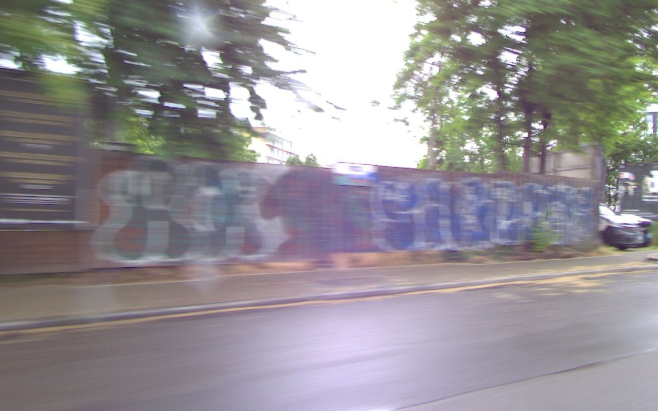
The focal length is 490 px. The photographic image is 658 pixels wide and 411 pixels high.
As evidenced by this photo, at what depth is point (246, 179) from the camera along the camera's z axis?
10.3 metres

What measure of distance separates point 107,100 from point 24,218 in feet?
8.34

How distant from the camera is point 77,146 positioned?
8.76 metres

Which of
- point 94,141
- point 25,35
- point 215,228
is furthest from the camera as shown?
point 215,228

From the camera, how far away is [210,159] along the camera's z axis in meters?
9.94

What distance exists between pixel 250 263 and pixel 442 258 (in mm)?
4542

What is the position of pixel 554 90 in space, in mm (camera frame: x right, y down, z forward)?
(6476, -3180, 13721)

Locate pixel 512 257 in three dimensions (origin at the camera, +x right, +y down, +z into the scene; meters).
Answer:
(4.61, 1.26, 12.00)

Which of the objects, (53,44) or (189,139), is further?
(189,139)

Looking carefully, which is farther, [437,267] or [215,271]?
[437,267]

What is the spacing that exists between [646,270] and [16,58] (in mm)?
13161

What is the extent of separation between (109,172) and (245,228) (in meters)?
2.78

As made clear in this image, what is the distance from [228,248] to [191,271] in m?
1.41

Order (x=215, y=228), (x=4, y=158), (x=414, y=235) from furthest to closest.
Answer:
(x=414, y=235)
(x=215, y=228)
(x=4, y=158)

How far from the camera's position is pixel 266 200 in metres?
10.5

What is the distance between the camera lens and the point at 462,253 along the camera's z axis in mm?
12929

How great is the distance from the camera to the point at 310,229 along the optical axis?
36.2ft

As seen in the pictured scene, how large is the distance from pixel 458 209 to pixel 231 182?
247 inches

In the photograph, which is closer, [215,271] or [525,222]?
[215,271]

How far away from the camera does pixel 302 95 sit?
1157 cm

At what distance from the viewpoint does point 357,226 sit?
1160cm

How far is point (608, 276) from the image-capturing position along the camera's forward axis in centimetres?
944

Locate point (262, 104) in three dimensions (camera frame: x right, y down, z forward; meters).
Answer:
(-1.40, -2.06, 10.44)
